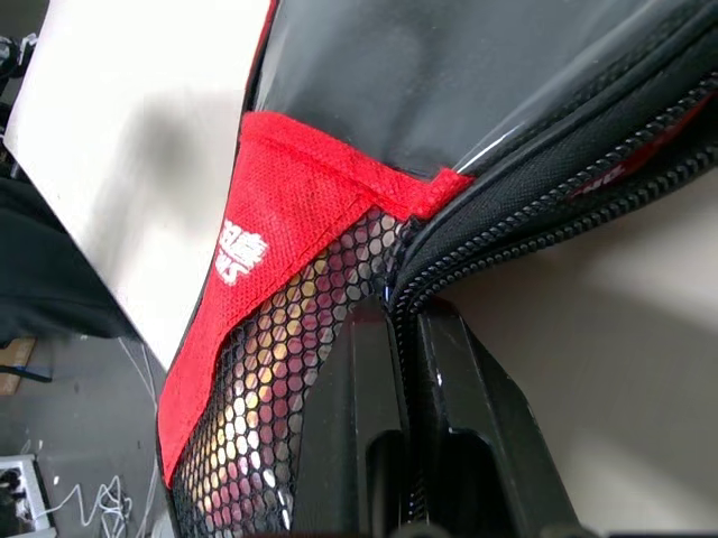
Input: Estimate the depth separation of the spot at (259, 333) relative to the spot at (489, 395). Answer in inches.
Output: 1.5in.
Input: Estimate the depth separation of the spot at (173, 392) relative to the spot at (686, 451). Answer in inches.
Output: 2.0in.
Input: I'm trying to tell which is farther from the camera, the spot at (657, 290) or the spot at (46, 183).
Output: The spot at (46, 183).
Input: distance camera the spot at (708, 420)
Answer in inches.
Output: 3.4in.
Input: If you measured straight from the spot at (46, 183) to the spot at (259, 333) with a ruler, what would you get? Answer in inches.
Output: 15.1in.
